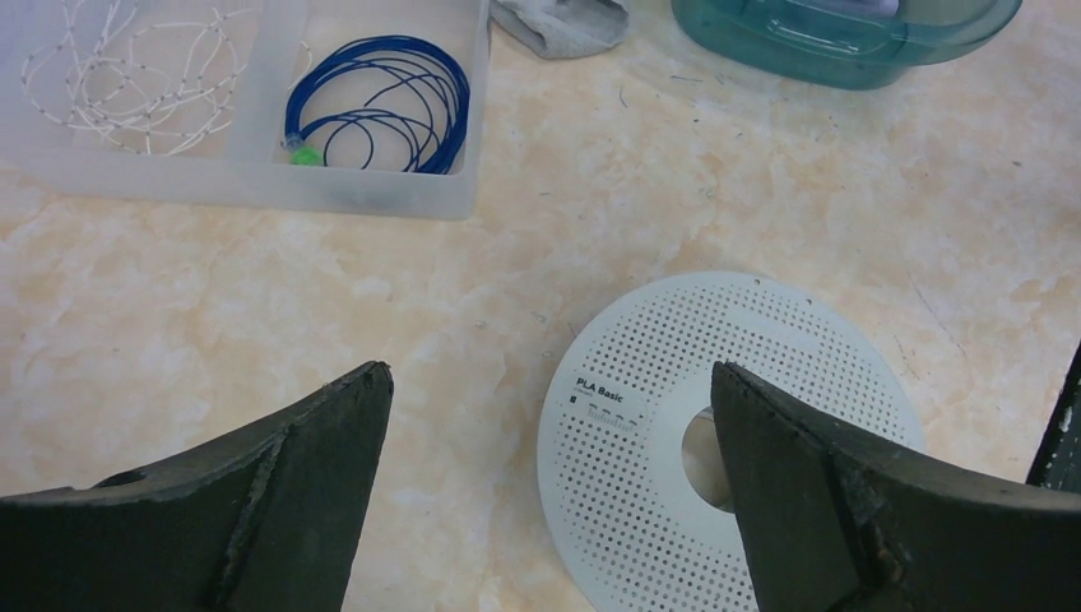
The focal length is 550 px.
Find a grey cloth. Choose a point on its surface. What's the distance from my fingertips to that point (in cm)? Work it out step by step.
Where the fingertips would meet: pixel (549, 377), depth ≈ 14.9 cm
Grey cloth: pixel (569, 28), depth ≈ 41.2 cm
Ahead = object depth - fingertip depth = 41.2 - 14.9 = 26.3 cm
Right of the fingertips ≈ 1.5 cm
Down from the fingertips ≈ -22.8 cm
Total distance = √(ahead² + right² + down²) = √(26.3² + 1.5² + (-22.8)²) = 34.8 cm
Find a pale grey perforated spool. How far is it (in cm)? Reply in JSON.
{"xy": [646, 542], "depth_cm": 25.9}
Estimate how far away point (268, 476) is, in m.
0.09
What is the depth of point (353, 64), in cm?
41.2
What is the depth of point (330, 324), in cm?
35.3
